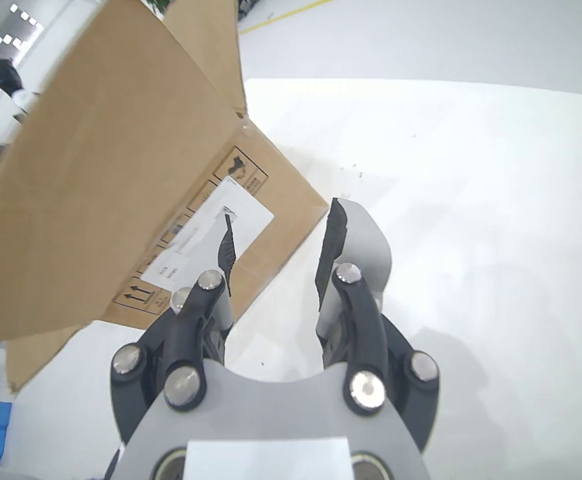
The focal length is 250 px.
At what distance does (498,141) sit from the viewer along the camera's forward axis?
0.219 metres

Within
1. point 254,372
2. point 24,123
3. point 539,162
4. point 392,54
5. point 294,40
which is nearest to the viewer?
point 24,123

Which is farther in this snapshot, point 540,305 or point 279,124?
point 279,124

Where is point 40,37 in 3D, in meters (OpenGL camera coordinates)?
(-5.432, 4.365, -4.231)

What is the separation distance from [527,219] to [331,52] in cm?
199.7

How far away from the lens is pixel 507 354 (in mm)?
166

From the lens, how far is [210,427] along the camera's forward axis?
0.174 feet

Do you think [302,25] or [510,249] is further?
[302,25]

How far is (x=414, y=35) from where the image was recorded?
123.9 cm

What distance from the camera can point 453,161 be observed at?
0.239 metres

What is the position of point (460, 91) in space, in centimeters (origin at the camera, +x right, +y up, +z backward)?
(19.3, 16.8, -26.3)

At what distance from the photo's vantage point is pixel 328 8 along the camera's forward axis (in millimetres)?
2022

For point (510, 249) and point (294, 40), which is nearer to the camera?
point (510, 249)

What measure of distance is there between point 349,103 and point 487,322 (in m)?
0.338

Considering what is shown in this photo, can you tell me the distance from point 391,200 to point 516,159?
0.367ft

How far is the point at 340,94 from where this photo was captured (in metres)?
0.394

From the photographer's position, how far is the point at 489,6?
101.1 cm

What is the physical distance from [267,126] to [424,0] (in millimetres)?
1683

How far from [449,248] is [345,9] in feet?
8.215

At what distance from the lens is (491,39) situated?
947 mm

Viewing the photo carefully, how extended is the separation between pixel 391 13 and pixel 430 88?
5.888ft

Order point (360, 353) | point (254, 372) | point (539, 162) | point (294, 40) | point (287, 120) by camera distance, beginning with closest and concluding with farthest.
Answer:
1. point (360, 353)
2. point (539, 162)
3. point (254, 372)
4. point (287, 120)
5. point (294, 40)

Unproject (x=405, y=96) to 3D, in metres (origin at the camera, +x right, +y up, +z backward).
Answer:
(0.151, 0.189, -0.309)
